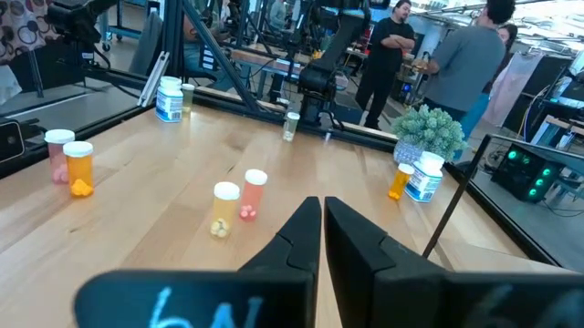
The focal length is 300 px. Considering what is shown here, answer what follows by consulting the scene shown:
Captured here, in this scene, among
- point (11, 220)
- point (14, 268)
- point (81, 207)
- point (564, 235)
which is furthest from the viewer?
point (564, 235)

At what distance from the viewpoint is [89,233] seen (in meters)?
0.287

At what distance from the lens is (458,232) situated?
0.456m

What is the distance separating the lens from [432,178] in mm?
519

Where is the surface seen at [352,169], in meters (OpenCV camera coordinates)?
(0.124, 0.009, 0.593)

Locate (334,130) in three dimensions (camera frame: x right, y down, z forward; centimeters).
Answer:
(11.0, -8.8, 74.5)

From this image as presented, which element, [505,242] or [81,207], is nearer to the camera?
[81,207]

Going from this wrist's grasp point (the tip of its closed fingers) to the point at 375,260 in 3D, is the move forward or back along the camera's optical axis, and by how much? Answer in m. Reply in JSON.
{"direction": "back", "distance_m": 0.047}

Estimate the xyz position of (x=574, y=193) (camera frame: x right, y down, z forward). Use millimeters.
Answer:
(2904, 290, 2969)

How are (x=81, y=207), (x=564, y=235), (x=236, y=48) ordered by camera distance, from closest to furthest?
(x=81, y=207) → (x=236, y=48) → (x=564, y=235)

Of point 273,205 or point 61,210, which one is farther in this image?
point 273,205

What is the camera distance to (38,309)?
0.211 metres

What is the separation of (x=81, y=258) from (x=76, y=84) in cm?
326.9

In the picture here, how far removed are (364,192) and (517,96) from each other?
4525 millimetres

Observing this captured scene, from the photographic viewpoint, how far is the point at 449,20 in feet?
13.076

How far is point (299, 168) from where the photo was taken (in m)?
0.544

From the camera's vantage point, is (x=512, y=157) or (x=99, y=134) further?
(x=512, y=157)

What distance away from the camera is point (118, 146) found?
0.460m

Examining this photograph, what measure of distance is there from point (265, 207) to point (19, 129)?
0.317 meters

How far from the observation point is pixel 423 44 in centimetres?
424.5

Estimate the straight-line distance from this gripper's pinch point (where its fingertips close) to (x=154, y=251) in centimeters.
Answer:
23.8

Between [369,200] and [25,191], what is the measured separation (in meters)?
0.459

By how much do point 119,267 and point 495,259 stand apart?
38.8cm

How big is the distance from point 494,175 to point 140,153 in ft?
13.122

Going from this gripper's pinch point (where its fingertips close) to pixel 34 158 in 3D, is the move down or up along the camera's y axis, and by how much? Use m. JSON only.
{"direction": "up", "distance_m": 0.028}

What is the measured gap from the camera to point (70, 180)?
1.070 feet

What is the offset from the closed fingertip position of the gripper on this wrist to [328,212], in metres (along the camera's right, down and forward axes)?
(0.001, -0.004, -0.017)
